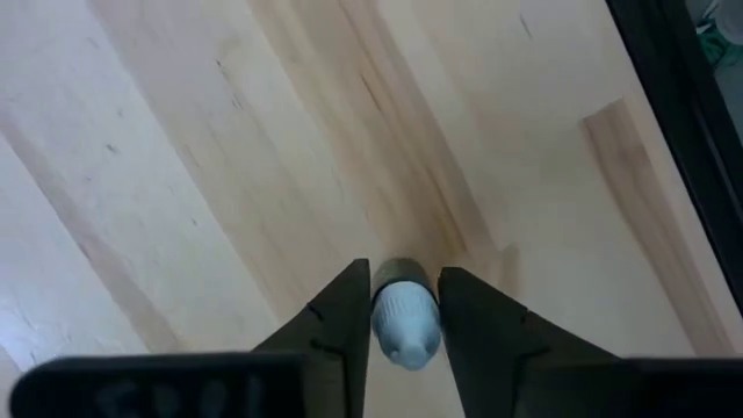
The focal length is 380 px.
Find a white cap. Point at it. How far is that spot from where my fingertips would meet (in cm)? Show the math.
Where the fingertips would meet: pixel (409, 278), depth ≈ 11.0 cm
White cap: pixel (406, 309), depth ≈ 9.0 cm
Forward = object depth - fingertip depth = 9.0 - 11.0 = -2.0 cm
Right of the fingertips ≈ -0.2 cm
Down from the fingertips ≈ 0.4 cm
Total distance = √(forward² + right² + down²) = √((-2.0)² + (-0.2)² + 0.4²) = 2.0 cm
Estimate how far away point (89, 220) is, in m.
0.124
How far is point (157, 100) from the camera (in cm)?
11.9
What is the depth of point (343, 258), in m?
0.127
